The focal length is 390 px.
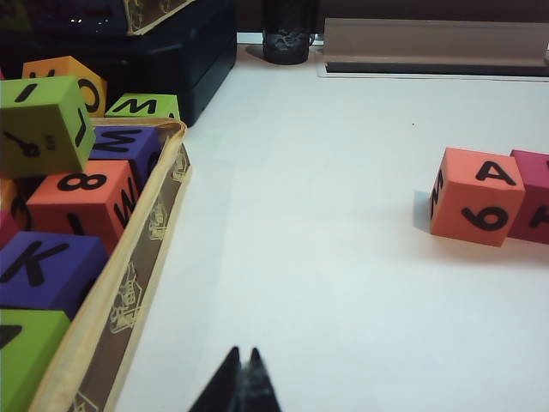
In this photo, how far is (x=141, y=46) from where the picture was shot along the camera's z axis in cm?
38.3

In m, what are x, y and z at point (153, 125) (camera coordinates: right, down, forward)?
(-0.112, -0.071, 0.340)

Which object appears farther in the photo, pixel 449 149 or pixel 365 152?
pixel 365 152

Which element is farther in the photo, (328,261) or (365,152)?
(365,152)

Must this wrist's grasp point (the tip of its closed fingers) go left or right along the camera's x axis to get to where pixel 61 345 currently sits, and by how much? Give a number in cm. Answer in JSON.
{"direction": "left", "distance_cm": 8.7}

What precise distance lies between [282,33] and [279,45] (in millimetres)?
19

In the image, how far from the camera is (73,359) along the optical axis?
16.7 cm

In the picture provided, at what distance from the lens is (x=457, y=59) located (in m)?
0.646

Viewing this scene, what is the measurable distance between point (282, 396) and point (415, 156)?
282 mm

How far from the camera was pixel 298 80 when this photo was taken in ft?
1.858

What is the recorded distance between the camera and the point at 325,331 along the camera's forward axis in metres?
0.235

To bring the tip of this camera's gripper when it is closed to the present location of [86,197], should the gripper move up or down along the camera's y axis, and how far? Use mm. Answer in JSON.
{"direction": "up", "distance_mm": 44}

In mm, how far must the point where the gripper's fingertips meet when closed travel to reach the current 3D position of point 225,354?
137

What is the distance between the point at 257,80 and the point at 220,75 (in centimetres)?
6.1

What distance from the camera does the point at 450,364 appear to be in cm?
21.9

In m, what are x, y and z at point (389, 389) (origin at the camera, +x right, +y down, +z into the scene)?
(0.057, 0.097, 0.208)

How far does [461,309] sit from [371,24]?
1.729 ft

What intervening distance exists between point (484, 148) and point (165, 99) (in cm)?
33.1

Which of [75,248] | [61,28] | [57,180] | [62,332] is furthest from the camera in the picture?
[61,28]

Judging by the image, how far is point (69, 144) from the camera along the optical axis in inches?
10.32

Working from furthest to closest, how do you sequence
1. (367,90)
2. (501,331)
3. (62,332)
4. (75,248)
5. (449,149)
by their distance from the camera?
(367,90) → (449,149) → (501,331) → (75,248) → (62,332)

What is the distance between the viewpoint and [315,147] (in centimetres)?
41.2

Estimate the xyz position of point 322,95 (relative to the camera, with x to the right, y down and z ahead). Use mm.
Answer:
(54, -150, 523)

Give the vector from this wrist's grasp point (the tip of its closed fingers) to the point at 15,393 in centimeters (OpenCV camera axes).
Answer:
(-9.4, 3.4, 5.4)

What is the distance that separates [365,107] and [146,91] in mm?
263

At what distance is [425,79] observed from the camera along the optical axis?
1.876ft

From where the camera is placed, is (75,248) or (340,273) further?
(340,273)
